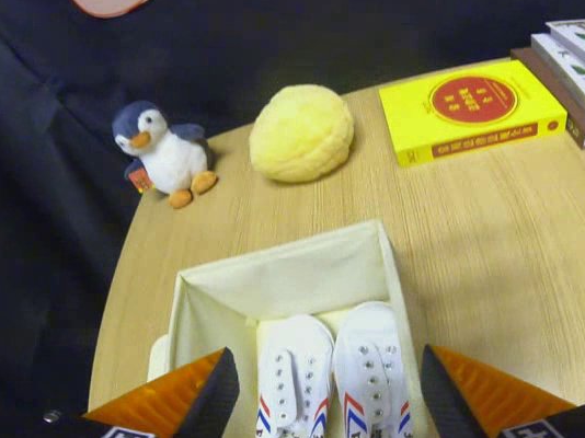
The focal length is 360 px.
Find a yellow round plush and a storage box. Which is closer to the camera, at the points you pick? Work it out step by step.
Yellow round plush: pixel (300, 135), depth: about 45.8 cm
Storage box: pixel (316, 275), depth: about 29.2 cm
Comparison: 29.2 < 45.8
Answer: storage box
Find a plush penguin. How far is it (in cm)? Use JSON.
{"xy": [169, 149], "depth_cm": 55.3}
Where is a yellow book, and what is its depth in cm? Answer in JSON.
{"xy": [481, 105], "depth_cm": 46.1}
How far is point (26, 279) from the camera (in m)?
0.66
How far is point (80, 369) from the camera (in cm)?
69.5
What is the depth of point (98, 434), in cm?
6.3
